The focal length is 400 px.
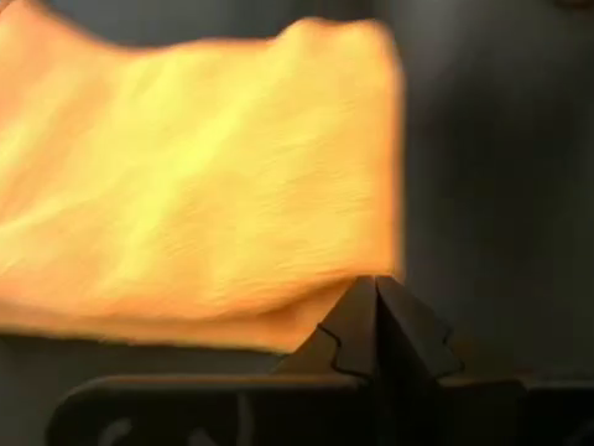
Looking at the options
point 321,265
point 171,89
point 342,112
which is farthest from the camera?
point 171,89

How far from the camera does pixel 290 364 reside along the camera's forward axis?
61 millimetres

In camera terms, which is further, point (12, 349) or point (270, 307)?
point (12, 349)

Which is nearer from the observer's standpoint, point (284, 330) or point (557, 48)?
point (284, 330)

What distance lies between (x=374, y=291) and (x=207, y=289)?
62 mm

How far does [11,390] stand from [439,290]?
15.0 centimetres

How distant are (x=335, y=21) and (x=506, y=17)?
94 mm

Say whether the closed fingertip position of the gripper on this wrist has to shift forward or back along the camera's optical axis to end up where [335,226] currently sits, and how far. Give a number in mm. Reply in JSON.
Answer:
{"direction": "forward", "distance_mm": 23}

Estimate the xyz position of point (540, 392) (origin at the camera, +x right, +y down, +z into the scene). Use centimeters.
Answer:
(2.1, 1.5, 3.3)

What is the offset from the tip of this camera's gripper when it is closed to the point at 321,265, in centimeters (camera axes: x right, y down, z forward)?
(-1.4, -0.7, 1.8)

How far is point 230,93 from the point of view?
17.5 cm

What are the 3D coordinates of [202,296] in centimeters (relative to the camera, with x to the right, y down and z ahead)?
(-3.0, 2.4, 13.2)

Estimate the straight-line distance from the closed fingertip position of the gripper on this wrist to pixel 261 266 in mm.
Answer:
40

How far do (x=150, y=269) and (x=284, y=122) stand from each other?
7.3cm

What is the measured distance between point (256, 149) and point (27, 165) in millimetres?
101

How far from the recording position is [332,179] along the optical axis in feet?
0.46

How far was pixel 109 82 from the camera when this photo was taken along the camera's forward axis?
19.6cm

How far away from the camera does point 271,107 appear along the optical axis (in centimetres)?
16.2

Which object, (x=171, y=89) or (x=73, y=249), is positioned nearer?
(x=73, y=249)

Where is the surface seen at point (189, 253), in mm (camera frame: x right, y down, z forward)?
(-36, 10, 140)

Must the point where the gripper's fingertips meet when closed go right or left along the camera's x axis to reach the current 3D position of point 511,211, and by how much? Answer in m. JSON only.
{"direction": "right", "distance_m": 0.061}

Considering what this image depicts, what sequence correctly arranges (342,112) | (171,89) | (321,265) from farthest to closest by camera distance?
1. (171,89)
2. (342,112)
3. (321,265)

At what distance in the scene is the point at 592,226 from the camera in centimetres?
13.7

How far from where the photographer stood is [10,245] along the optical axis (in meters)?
0.16

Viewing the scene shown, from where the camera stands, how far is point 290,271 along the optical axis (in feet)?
0.42

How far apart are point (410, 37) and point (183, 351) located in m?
0.19

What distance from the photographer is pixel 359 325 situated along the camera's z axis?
0.07 metres
